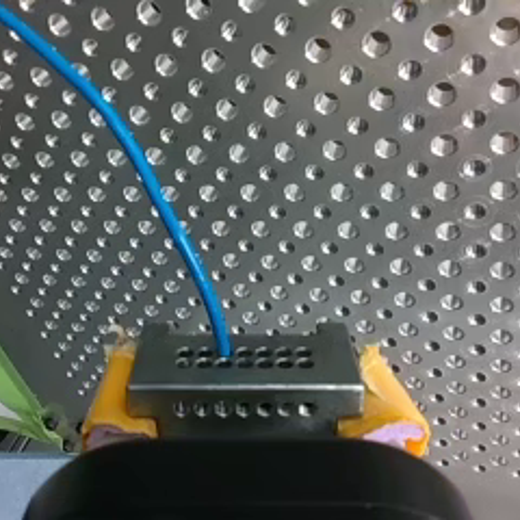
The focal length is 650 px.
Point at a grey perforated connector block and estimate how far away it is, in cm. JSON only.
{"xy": [278, 391], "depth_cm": 12.0}
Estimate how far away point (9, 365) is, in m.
0.47
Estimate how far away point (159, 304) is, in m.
0.36
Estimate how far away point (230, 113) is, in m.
0.26
